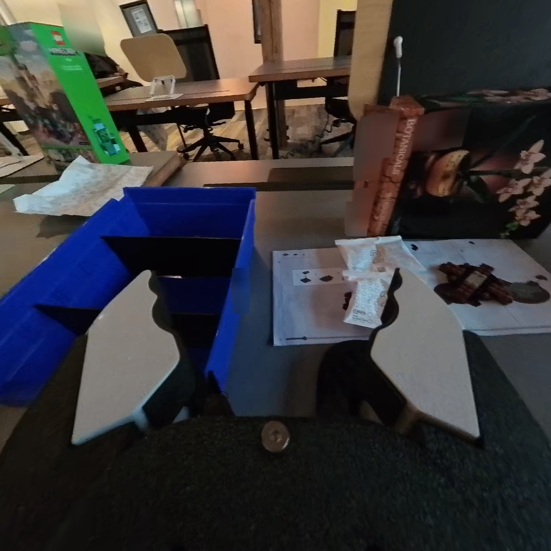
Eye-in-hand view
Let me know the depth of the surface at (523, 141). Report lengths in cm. Approximately 28.0 centimeters.
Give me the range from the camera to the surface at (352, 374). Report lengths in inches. 9.3 inches from the camera.
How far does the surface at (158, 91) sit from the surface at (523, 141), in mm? Roughly 2041 millimeters in a straight line.
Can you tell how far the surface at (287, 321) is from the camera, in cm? I'd say 30.4 centimeters.
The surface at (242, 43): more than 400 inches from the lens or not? No
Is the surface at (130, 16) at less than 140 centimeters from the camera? No
